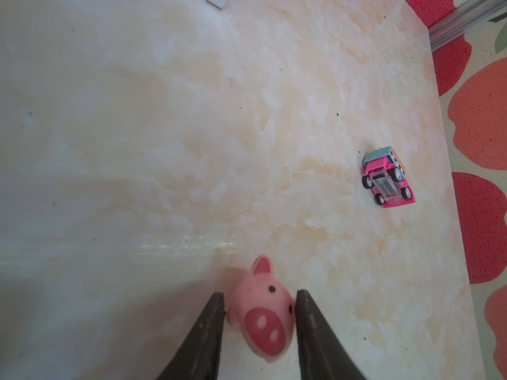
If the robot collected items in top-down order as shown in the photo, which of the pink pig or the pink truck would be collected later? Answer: the pink pig
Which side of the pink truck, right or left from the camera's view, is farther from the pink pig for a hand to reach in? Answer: right
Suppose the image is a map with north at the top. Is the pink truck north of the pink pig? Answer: yes
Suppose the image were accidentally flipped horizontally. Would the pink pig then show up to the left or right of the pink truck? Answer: right
